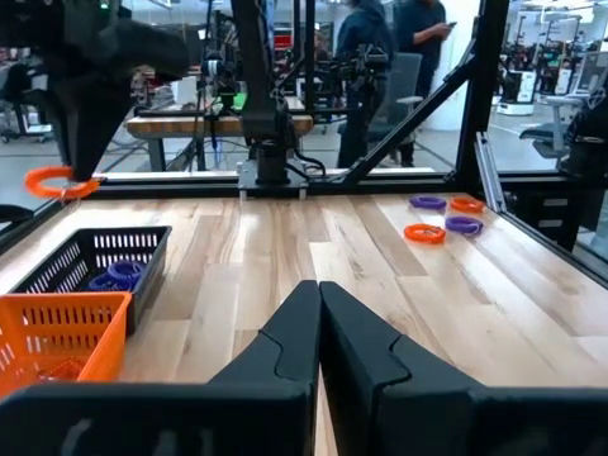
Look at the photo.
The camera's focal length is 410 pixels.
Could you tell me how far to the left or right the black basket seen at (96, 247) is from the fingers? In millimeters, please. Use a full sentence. The lateral shift required before the jaws line up with the black basket seen at (96, 247) is 238 mm to the left.
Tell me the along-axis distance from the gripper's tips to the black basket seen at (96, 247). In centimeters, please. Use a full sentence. Along where the gripper points, the separation between its tips and the black basket seen at (96, 247) is 35.4 cm.
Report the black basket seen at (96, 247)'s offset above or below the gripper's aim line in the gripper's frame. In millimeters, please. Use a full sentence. The up/down move of the end effector in its own frame that lines it up with the black basket seen at (96, 247) is 128 mm down.
